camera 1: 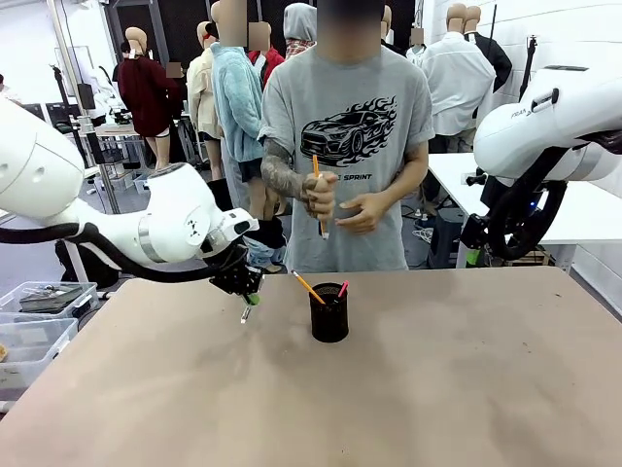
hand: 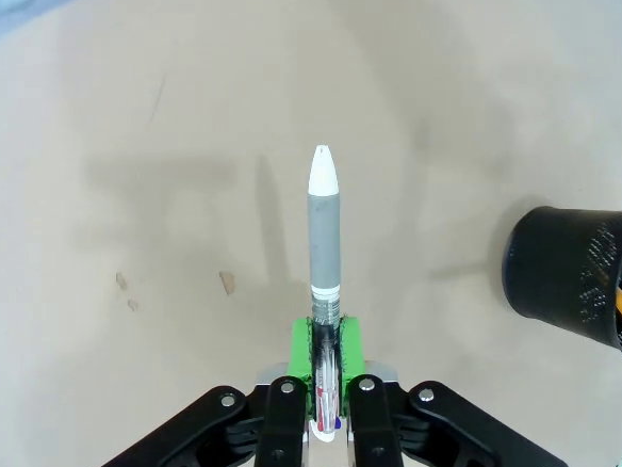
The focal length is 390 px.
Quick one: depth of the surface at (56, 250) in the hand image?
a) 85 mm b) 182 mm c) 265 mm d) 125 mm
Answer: b
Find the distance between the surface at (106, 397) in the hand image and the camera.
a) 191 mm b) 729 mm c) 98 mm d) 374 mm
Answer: a
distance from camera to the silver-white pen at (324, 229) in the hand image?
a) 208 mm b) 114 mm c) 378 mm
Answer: b
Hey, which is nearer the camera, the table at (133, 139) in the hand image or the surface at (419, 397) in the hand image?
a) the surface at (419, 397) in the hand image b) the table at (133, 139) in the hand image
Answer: a
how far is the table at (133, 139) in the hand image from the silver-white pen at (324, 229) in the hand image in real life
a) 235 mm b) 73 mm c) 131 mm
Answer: c
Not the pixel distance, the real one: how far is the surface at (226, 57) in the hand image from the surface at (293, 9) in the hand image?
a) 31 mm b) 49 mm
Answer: b
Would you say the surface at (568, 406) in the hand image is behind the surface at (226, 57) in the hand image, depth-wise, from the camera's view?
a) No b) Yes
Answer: b
